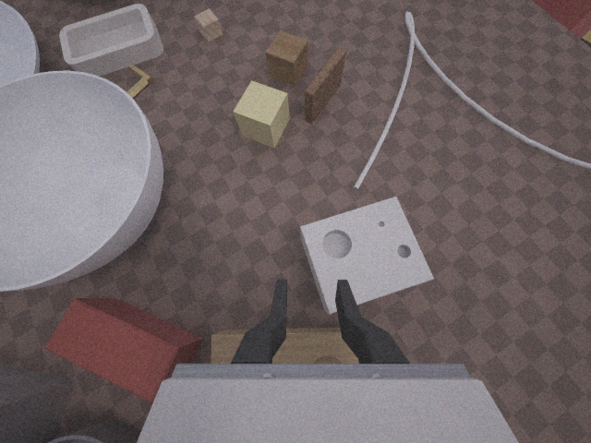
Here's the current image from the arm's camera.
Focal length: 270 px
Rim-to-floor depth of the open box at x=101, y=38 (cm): 1.2cm
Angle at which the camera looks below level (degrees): 74 deg
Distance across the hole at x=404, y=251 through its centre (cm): 0.9cm
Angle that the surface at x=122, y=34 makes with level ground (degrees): 0 deg
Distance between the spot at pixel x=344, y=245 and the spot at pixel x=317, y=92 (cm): 12.9cm
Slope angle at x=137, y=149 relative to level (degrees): 49 deg
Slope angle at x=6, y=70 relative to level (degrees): 0 deg
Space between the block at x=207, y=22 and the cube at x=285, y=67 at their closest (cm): 7.1cm
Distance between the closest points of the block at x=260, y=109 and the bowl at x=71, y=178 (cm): 6.3cm
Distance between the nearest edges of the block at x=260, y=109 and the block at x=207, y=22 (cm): 10.0cm
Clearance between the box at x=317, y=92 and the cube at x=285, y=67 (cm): 3.0cm
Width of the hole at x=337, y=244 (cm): 2.0cm
